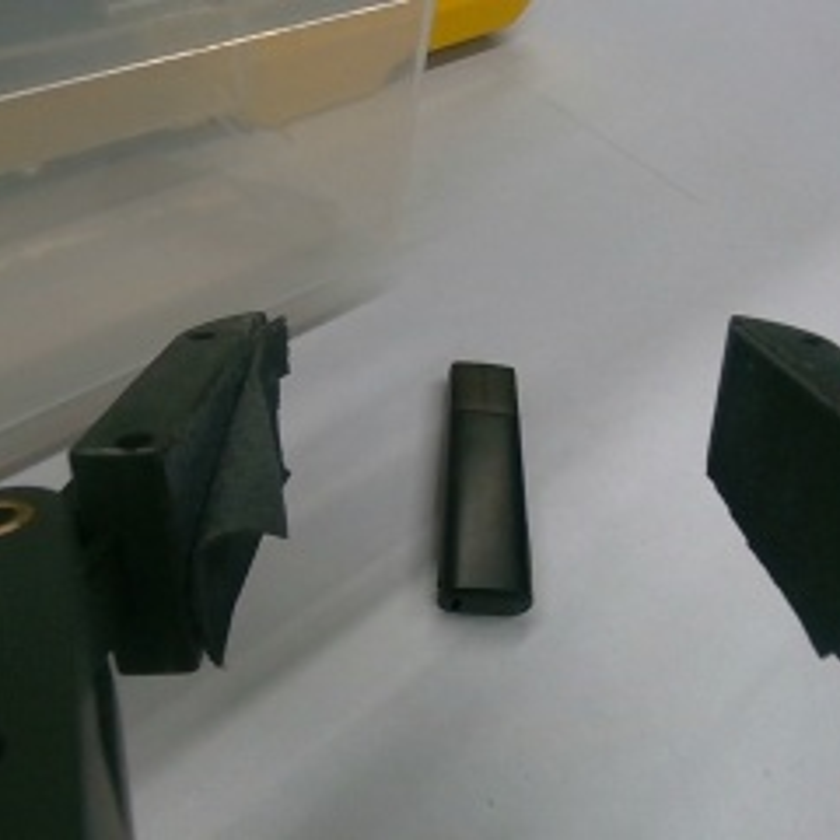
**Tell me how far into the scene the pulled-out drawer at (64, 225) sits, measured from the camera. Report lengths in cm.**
Around 19.7cm.

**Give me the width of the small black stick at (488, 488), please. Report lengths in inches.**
Around 0.7in.

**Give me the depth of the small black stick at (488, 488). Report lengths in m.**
Around 0.155m.

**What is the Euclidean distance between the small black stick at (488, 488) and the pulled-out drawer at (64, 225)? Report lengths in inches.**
Around 5.2in.

